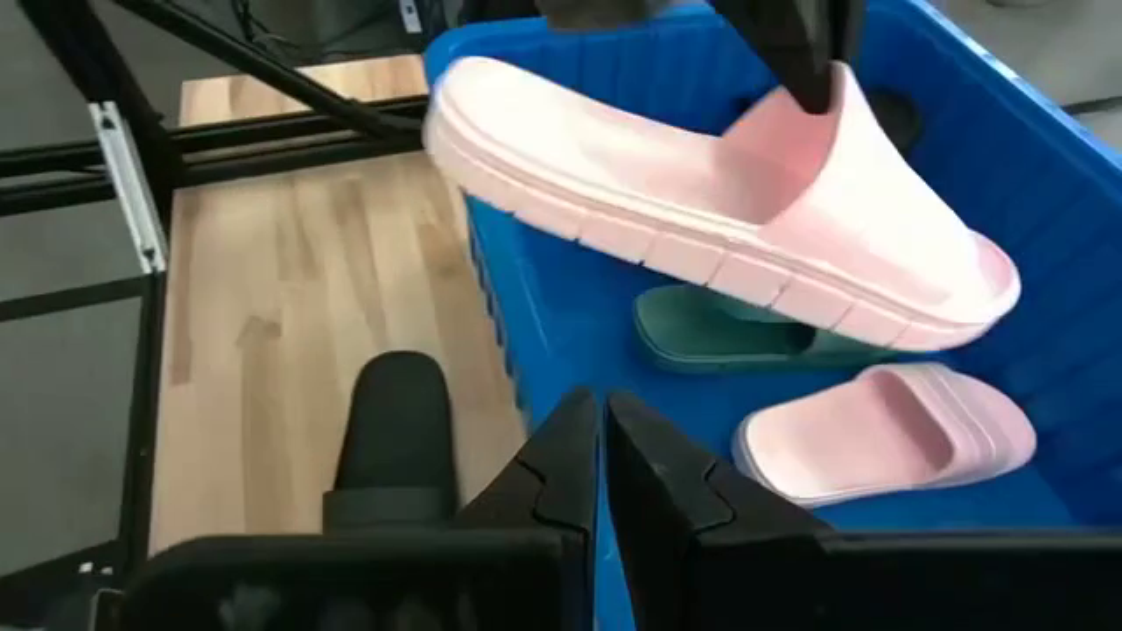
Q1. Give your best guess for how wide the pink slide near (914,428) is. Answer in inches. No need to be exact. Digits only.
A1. 4

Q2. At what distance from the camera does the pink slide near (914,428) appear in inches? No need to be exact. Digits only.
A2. 17

